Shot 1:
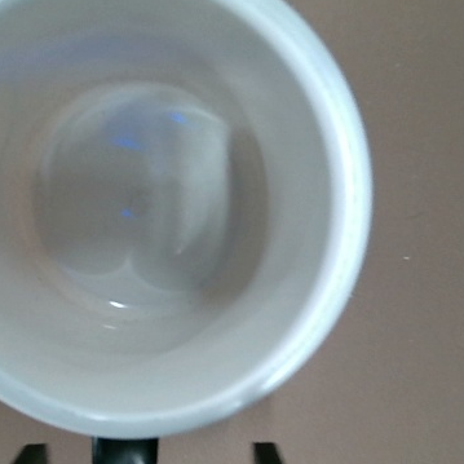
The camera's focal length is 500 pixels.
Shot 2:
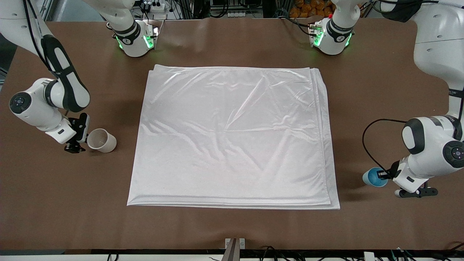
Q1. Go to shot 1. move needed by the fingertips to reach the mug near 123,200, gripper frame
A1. 1.1 centimetres left, then 8.6 centimetres up, then 2.4 centimetres forward

